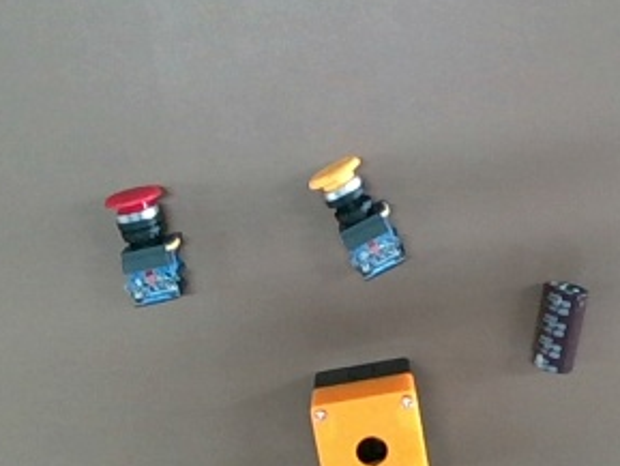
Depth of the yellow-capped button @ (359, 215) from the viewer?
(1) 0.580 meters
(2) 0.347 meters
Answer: (1)
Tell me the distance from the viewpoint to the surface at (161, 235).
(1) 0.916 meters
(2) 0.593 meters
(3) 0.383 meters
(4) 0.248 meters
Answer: (2)
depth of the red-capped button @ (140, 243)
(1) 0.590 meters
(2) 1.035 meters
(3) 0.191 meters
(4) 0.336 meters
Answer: (1)
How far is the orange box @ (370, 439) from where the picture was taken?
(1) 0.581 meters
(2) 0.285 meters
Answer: (1)
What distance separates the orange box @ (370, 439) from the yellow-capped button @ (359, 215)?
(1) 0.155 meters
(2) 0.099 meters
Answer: (1)
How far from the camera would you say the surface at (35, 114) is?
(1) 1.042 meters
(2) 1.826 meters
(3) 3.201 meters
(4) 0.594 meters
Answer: (4)
